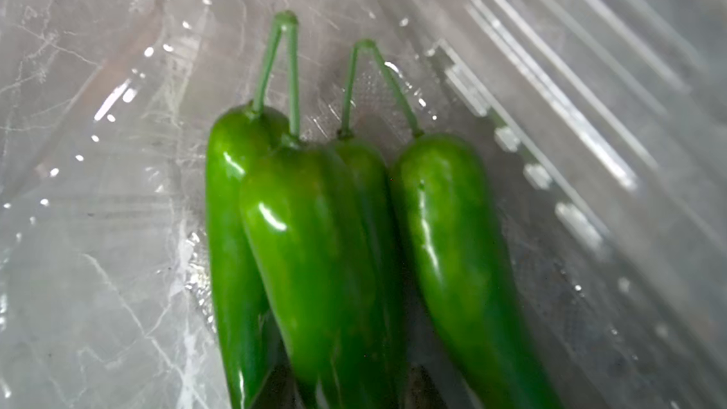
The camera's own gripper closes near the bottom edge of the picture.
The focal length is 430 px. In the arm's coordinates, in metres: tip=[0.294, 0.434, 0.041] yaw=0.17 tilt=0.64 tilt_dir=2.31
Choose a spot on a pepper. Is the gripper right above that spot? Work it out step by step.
Pepper: pixel (250, 364)
Going straight down, the gripper lands at: (348, 389)
Error right in the picture ≈ -0.025 m
Error up in the picture ≈ 0.001 m
Picture right, in the arm's axes = (cos(yaw), sin(yaw)) = (cos(0.17), sin(0.17)) = (0.986, 0.169)
Picture up, in the arm's axes = (-sin(yaw), cos(yaw)) = (-0.169, 0.986)
Move = error right × picture right + error up × picture up = -0.025 × (0.986, 0.169) + 0.001 × (-0.169, 0.986) = (-0.025, -0.003) m
Goal = tip + move = (0.294, 0.434) + (-0.025, -0.003) = (0.269, 0.431) m
Distance to move = √((-0.025)² + (-0.003)²) = 0.025 m
Lined up (within 0.02 m)? 0.025 ≥ 0.02, so no
